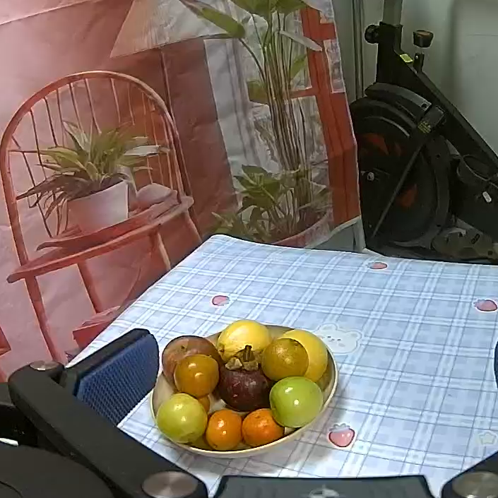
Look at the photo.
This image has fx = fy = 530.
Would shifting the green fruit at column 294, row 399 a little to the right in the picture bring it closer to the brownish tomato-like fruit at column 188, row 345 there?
no
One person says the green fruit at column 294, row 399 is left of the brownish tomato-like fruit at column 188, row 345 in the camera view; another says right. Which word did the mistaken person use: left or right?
left
